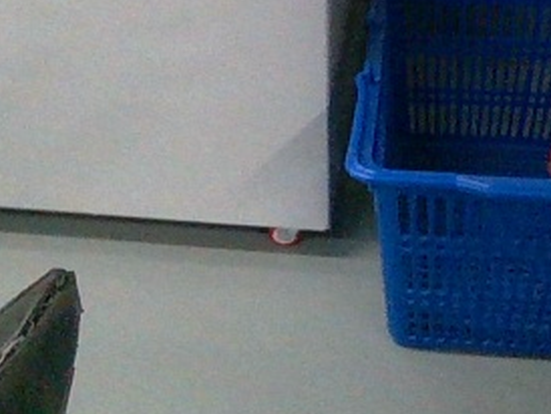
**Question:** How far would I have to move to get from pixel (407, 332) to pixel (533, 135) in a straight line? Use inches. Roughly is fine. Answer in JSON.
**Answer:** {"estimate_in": 16}

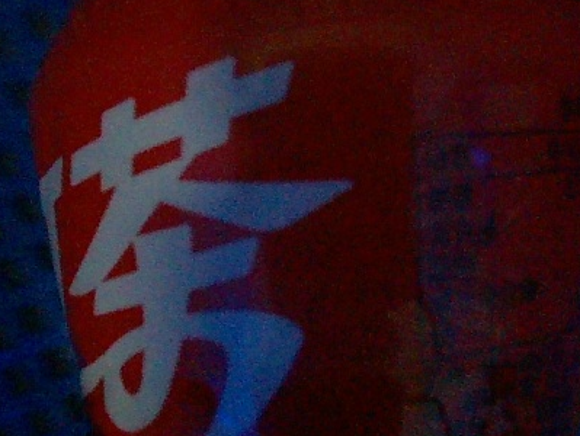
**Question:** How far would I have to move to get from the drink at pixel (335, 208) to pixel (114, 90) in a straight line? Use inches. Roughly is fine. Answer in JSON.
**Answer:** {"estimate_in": 1}

